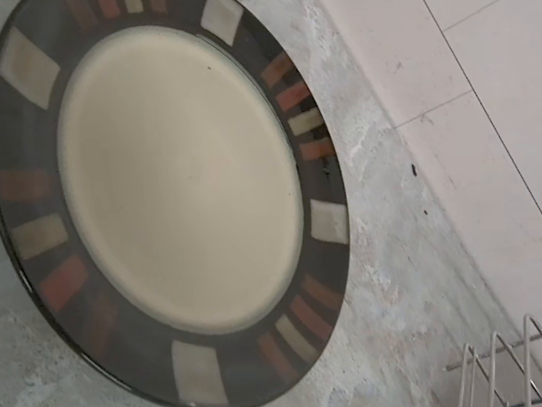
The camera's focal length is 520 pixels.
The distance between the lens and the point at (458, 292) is 48.7 cm.
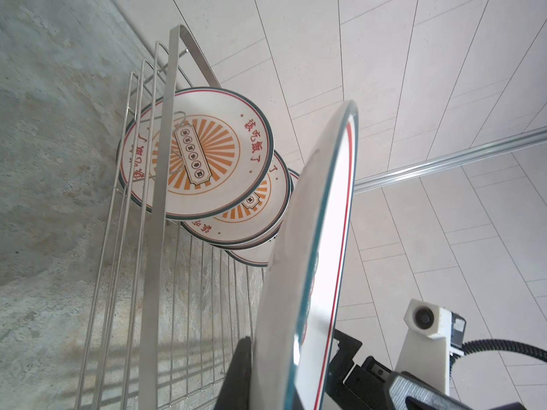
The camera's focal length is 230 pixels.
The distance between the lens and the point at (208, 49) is 45.1 cm.
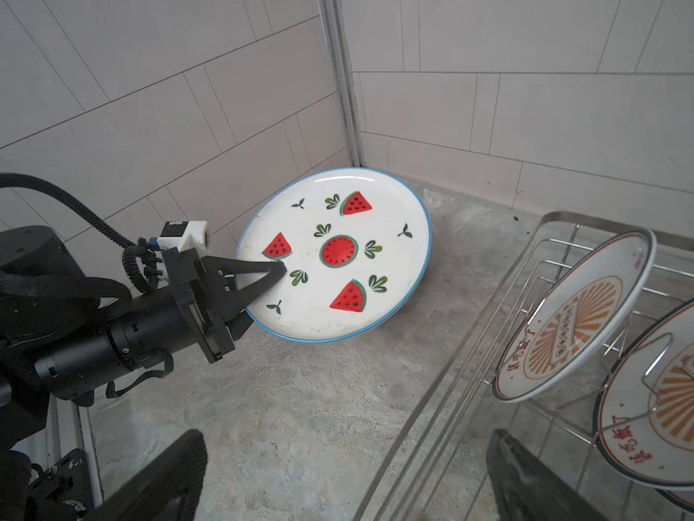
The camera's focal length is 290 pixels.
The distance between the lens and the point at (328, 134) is 73.9 cm.
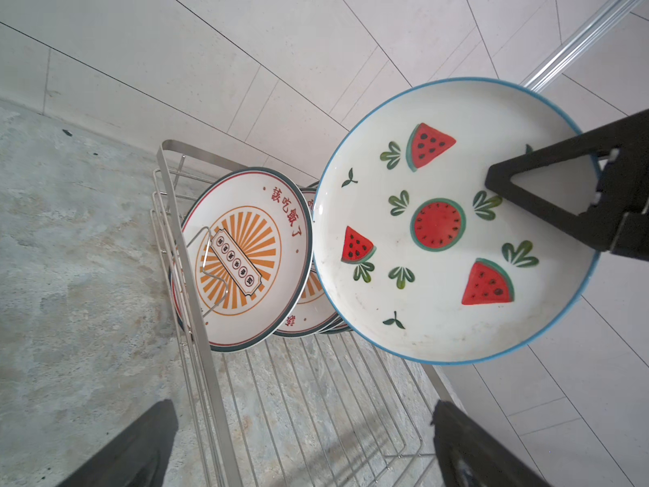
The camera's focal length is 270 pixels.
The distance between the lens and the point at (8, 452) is 15.5 cm.
